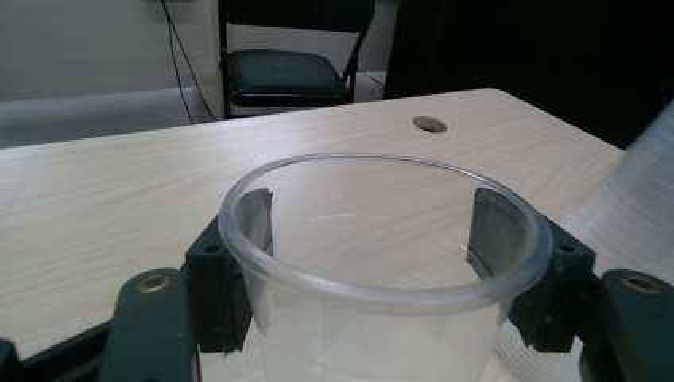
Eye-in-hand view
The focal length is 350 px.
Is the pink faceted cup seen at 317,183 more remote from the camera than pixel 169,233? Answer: not in this picture
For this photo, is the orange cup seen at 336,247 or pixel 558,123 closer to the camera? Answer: no orange cup visible
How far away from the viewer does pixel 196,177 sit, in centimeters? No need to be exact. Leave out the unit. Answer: 33
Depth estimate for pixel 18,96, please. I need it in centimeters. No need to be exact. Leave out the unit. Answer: 112
